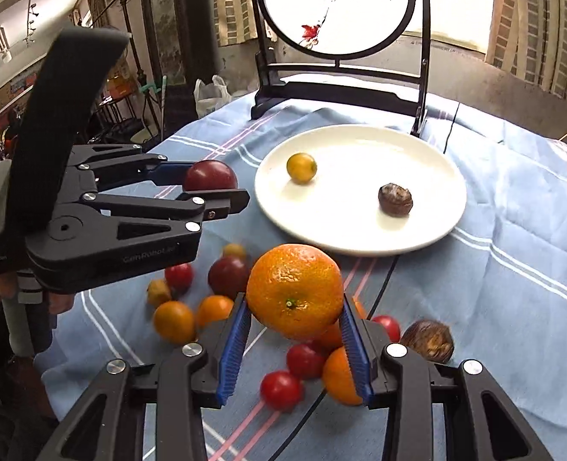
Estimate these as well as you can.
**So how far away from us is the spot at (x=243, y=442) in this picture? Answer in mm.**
146

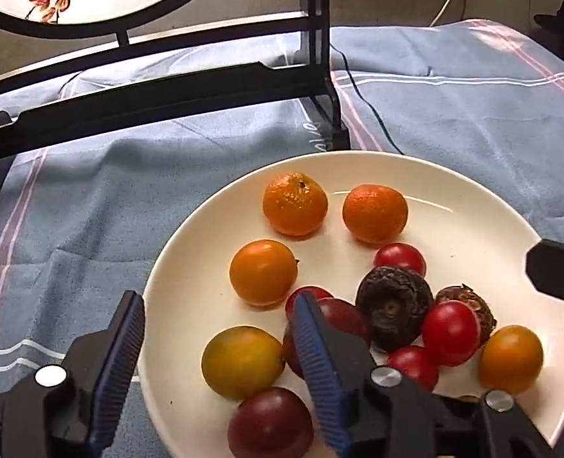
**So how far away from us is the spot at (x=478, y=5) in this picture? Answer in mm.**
932

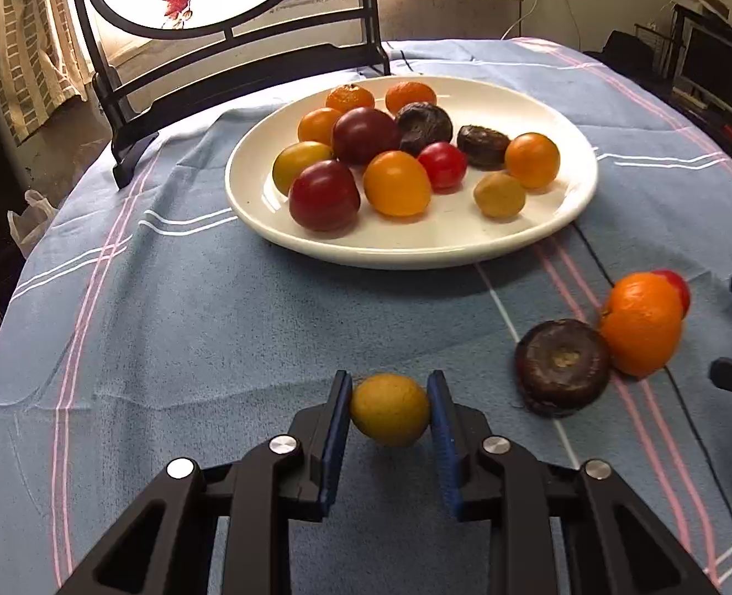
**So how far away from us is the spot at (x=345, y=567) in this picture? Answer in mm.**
94

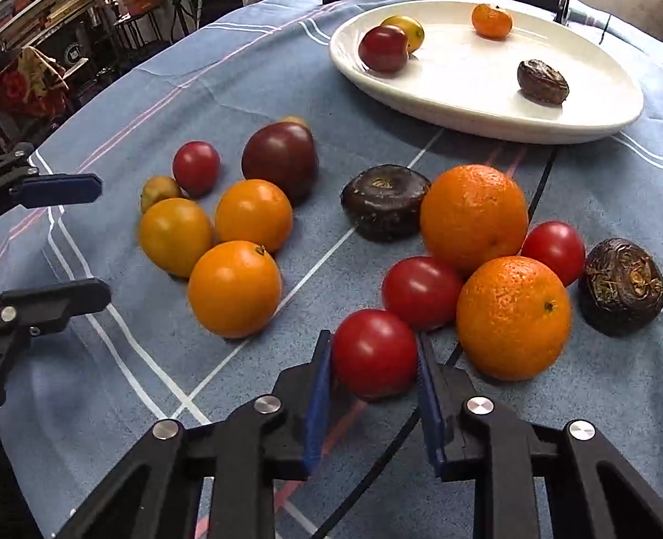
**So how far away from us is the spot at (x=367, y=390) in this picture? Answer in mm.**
108

